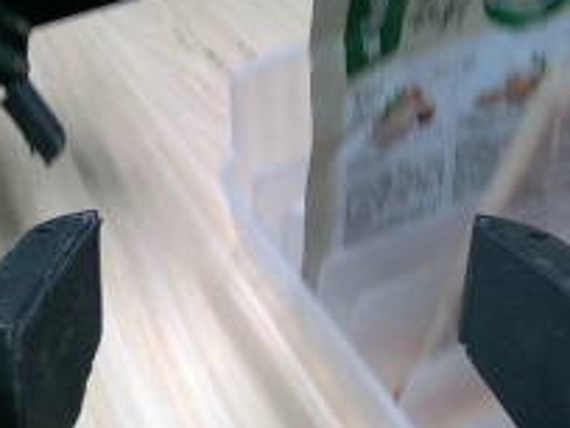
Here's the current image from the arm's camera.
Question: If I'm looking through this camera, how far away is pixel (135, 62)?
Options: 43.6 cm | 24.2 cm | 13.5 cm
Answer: 43.6 cm

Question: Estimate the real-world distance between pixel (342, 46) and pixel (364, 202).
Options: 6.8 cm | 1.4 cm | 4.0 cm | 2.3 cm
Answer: 6.8 cm

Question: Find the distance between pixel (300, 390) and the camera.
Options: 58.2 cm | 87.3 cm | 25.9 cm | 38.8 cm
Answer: 25.9 cm

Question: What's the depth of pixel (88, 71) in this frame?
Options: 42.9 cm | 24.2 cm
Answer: 42.9 cm

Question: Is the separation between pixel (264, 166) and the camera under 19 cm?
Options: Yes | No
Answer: No

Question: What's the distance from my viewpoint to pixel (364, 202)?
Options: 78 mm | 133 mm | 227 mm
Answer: 227 mm

